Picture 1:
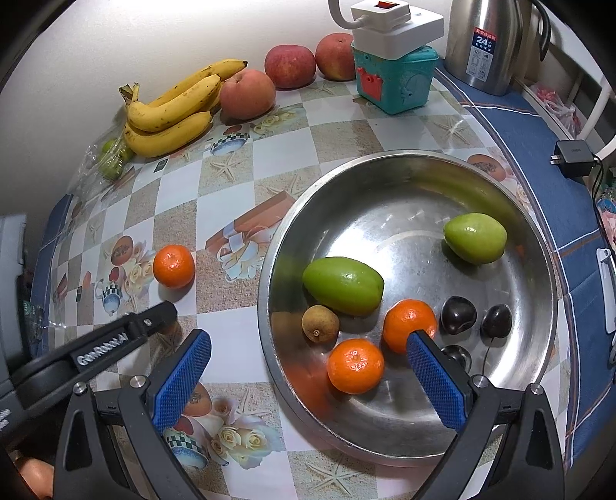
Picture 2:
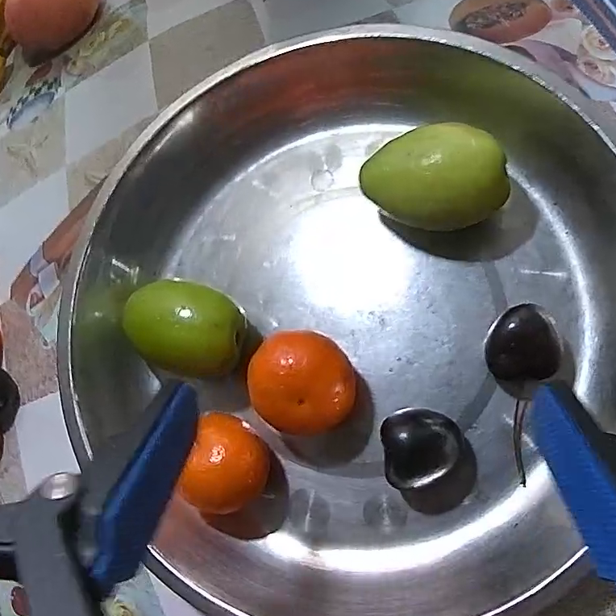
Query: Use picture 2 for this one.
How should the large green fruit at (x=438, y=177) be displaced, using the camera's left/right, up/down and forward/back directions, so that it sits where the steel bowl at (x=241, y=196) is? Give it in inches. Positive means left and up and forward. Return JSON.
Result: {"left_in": 3.1, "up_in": 0.0, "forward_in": 1.9}
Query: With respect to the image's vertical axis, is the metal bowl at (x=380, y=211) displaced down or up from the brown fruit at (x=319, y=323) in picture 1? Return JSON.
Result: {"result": "up"}
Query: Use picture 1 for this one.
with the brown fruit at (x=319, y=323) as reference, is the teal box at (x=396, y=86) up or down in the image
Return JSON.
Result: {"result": "up"}
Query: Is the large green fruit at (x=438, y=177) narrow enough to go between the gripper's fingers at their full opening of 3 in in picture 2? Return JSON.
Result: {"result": true}
